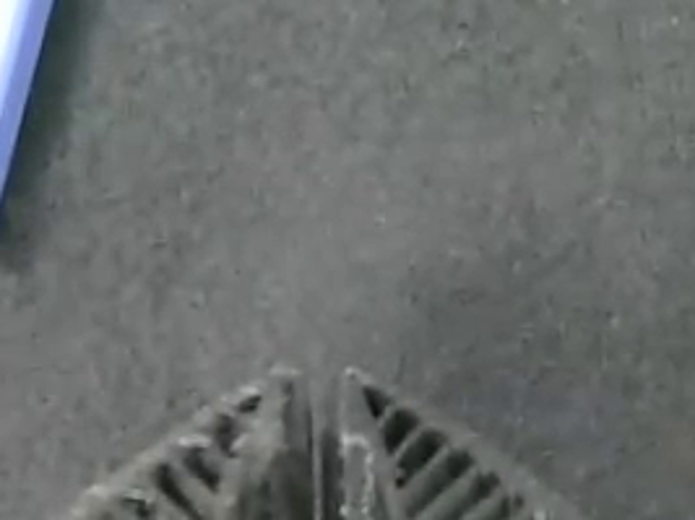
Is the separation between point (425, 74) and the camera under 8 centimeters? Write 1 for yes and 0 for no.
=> 0
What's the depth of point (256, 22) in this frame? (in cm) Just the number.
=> 16.1
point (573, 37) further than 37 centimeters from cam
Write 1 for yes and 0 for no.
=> 0
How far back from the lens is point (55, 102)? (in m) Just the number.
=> 0.160
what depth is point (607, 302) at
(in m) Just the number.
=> 0.154
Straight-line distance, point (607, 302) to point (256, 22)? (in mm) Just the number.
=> 61
